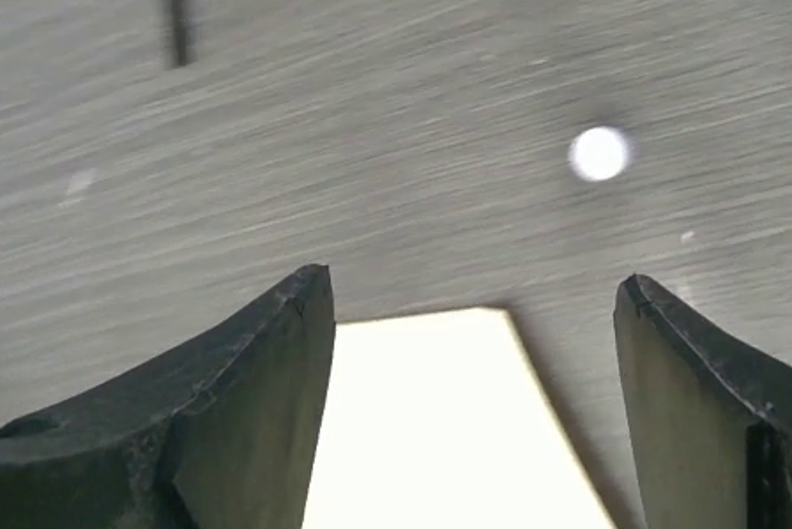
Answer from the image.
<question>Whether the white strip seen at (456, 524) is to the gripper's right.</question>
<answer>No</answer>
